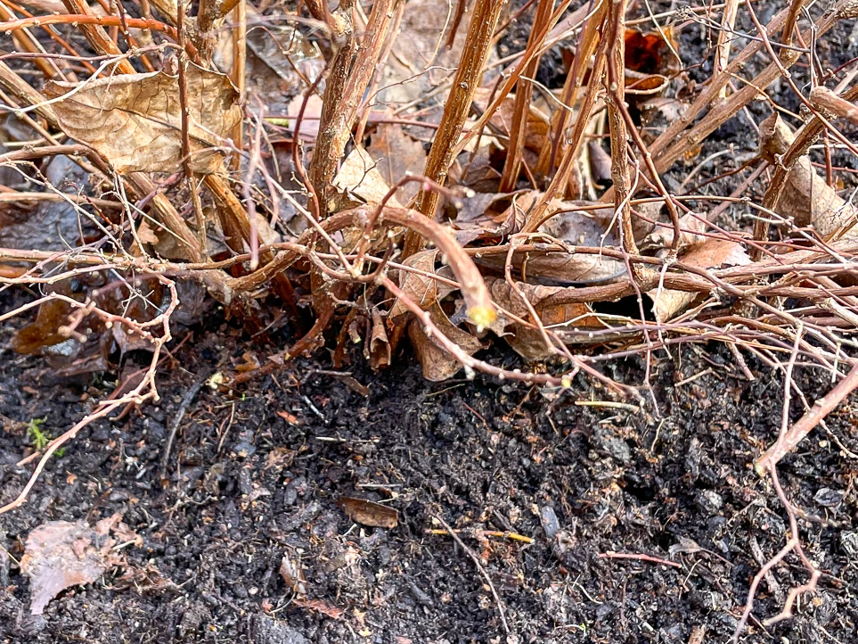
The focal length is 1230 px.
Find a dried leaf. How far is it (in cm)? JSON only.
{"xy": [152, 119], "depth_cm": 50.8}
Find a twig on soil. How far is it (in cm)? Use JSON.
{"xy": [53, 448], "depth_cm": 53.5}
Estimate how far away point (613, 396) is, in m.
0.639
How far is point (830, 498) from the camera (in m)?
0.611
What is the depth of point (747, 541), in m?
0.598
